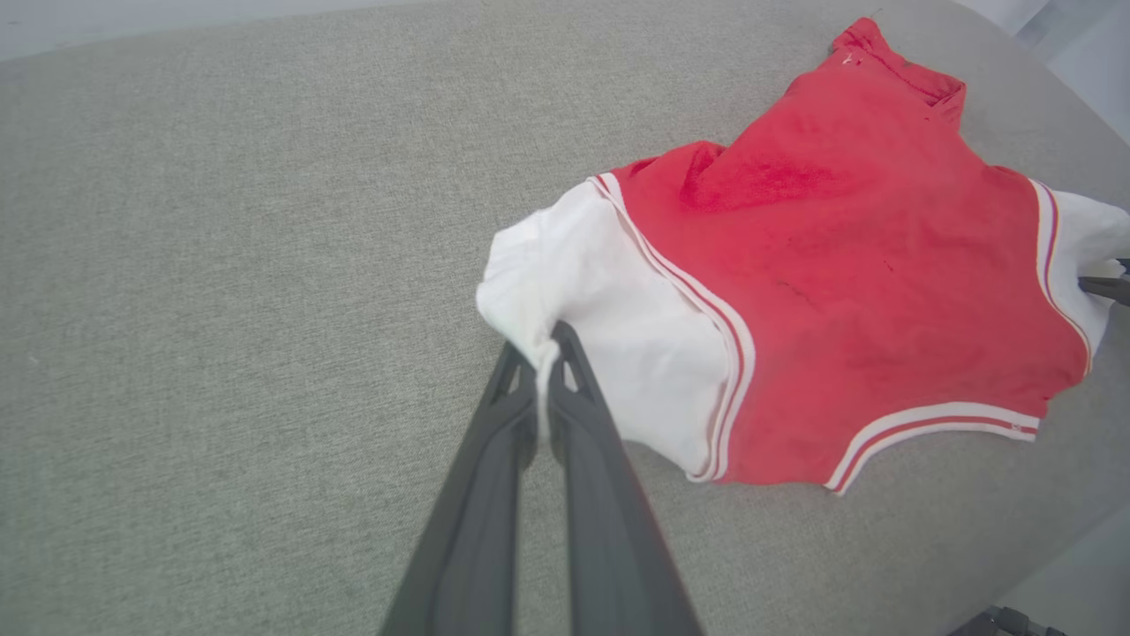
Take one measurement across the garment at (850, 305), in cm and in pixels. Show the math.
Physical size ≈ 26.4 cm
Edge pixels: (661, 155), (1017, 438)
Size in pixels = √((1017 - 661)² + (438 - 155)²) = 455 px
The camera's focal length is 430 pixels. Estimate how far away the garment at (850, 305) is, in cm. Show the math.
Depth = focal length × physical size / size in pixels = 430 × 26.4 / 455 = 24.9 cm
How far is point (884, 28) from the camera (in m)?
0.405
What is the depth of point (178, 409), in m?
0.177
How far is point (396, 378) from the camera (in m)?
0.194
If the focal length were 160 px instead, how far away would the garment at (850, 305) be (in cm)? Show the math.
Depth = focal length × physical size / size in pixels = 160 × 26.4 / 455 = 9.3 cm
